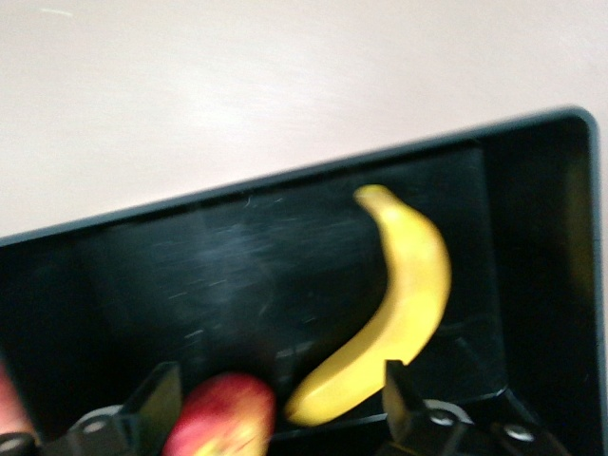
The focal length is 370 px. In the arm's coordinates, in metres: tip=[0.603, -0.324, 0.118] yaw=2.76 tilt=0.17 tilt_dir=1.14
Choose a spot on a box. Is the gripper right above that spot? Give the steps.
Box: at (238, 257)
Going straight down, the gripper lands at: (294, 270)
Error right in the image ≈ -0.043 m
Error up in the image ≈ 0.012 m
Image right, in the arm's axes = (cos(yaw), sin(yaw)) = (cos(2.76), sin(2.76)) = (-0.928, 0.372)
Image up, in the arm's axes = (-sin(yaw), cos(yaw)) = (-0.372, -0.928)
Move = error right × image right + error up × image up = -0.043 × (-0.928, 0.372) + 0.012 × (-0.372, -0.928) = (0.035, -0.027) m
Target = tip + move = (0.603, -0.324) + (0.035, -0.027) = (0.638, -0.351) m
Length of the move = √(0.035² + (-0.027)²) = 0.044 m
Lined up (within 0.02 m)? 0.044 ≥ 0.02, so no
